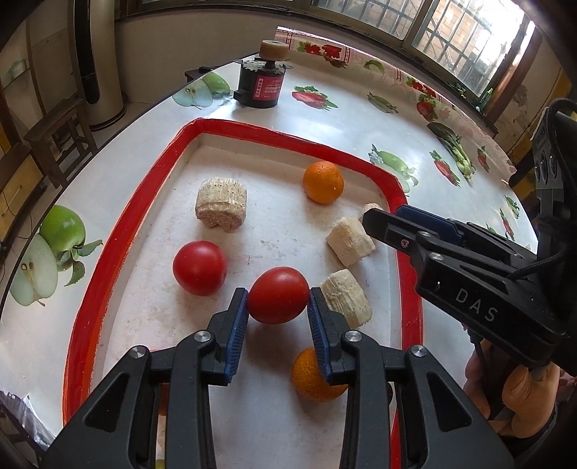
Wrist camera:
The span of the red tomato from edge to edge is 0.031m.
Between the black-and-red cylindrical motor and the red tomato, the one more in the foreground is the red tomato.
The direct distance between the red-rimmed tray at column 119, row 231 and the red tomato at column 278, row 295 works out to 0.102m.
